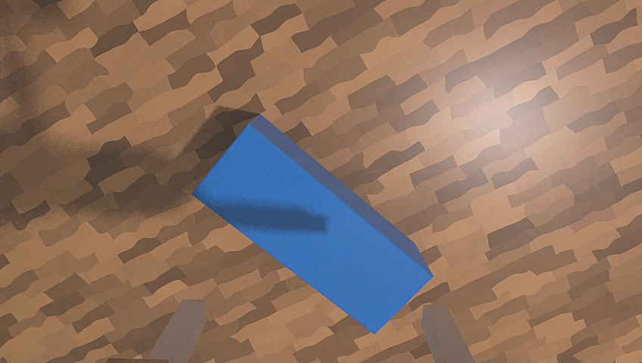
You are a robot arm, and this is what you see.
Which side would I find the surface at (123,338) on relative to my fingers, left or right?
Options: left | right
left
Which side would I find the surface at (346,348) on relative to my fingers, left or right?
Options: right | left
right
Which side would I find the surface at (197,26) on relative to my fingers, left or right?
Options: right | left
left
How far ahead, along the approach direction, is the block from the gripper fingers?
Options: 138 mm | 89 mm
89 mm
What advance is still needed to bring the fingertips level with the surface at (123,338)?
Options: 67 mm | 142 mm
142 mm
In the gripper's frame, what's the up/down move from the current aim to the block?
4 mm up.
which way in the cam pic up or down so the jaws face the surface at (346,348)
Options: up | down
down
